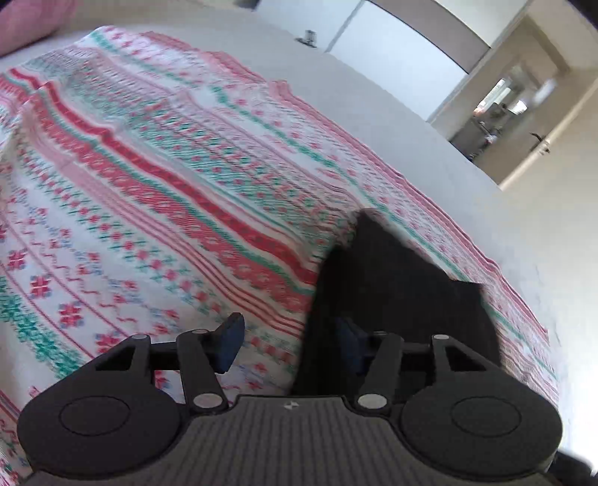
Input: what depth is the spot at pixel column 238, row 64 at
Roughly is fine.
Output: 37 centimetres.
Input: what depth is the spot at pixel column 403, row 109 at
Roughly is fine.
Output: 85 centimetres.
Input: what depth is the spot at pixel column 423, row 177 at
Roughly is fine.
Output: 48 centimetres.
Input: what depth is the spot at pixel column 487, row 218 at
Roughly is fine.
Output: 61 centimetres.
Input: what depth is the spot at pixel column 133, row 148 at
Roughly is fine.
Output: 19 centimetres.
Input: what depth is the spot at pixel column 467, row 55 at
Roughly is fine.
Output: 118 centimetres.
